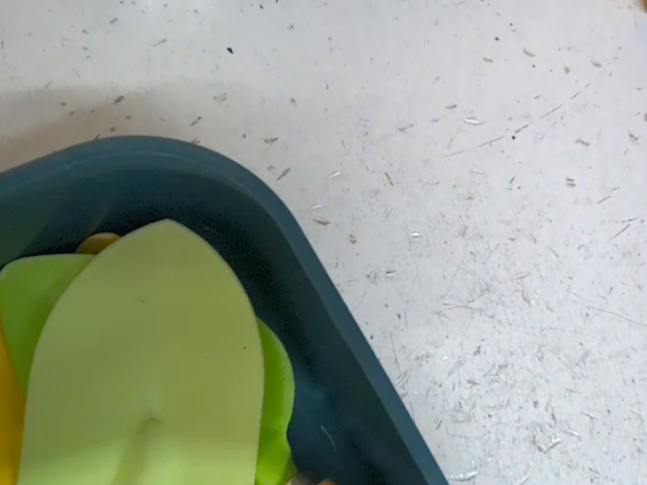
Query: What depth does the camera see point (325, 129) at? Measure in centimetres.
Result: 25.6 cm
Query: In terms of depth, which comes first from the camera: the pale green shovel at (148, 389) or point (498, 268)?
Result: The pale green shovel at (148, 389)
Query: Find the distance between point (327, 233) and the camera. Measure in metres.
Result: 0.244 m
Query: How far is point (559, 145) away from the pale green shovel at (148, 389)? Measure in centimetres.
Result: 21.9 cm
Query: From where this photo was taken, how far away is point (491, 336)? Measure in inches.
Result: 9.7 in
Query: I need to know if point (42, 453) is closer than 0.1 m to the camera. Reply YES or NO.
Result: NO
